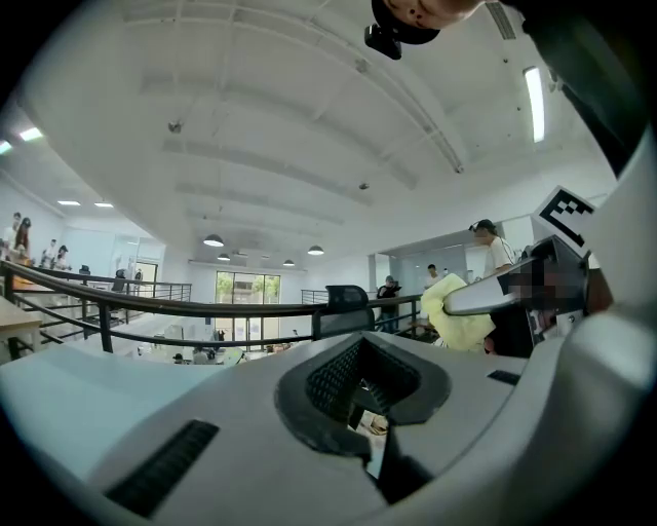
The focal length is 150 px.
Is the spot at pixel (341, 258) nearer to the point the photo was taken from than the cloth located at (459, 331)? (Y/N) N
